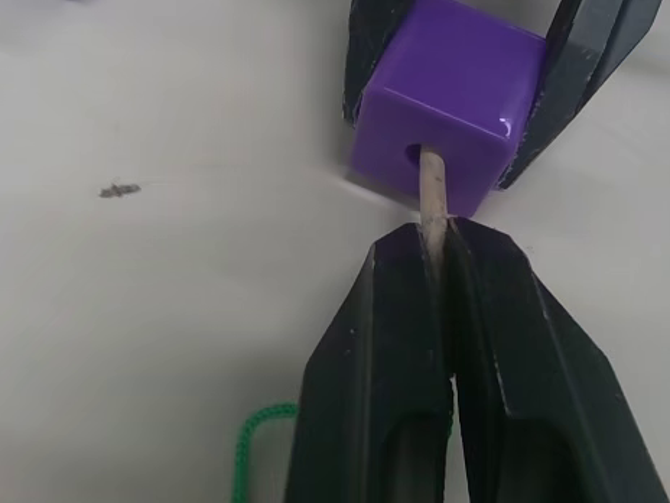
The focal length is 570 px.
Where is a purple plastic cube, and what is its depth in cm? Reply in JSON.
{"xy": [452, 90], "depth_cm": 10.4}
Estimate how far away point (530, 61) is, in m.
0.111
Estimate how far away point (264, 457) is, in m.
0.095
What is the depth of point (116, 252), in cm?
10.9
